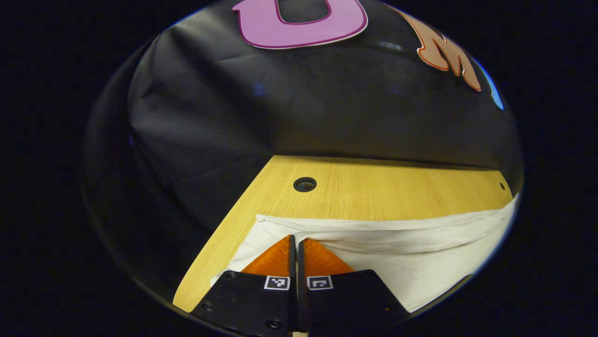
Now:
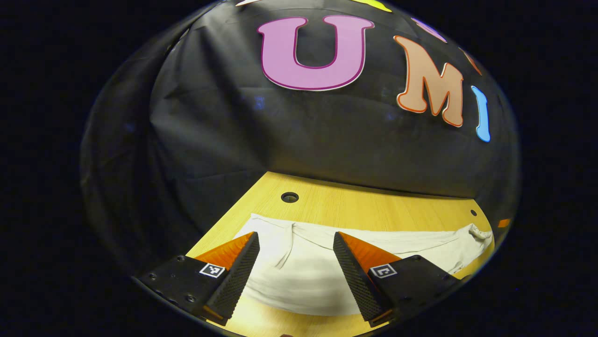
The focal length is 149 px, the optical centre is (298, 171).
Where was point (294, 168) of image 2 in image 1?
[303, 144]
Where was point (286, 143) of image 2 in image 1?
[289, 117]
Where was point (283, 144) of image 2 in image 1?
[286, 118]
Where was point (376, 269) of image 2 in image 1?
on the gripper
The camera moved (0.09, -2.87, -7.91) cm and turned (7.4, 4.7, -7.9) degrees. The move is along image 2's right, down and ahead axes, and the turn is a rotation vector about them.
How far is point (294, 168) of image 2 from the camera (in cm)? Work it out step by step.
Match in image 1: (303, 144)
Lens distortion: small
Corrected for the turn = (303, 144) rotated by (-7.4, -4.7, 7.9) degrees = (293, 164)
Shift in y = 164 - 168 = -4 px, too small to triangulate
Depth by eye ~ 63.9 cm
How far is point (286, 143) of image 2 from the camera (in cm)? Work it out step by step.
Match in image 1: (289, 117)
Lens distortion: too large to triangulate
Depth by eye ~ 57.7 cm
